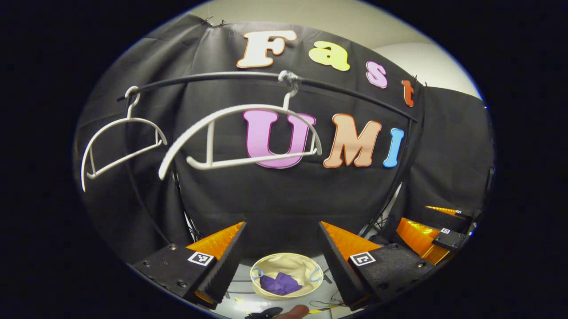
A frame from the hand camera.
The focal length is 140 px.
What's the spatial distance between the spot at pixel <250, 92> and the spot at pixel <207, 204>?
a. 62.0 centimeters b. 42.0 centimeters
b.
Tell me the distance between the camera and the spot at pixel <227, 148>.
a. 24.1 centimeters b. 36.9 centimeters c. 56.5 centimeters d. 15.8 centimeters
b.
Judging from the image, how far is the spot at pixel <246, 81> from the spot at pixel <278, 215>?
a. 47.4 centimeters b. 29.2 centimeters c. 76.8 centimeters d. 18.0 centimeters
a.
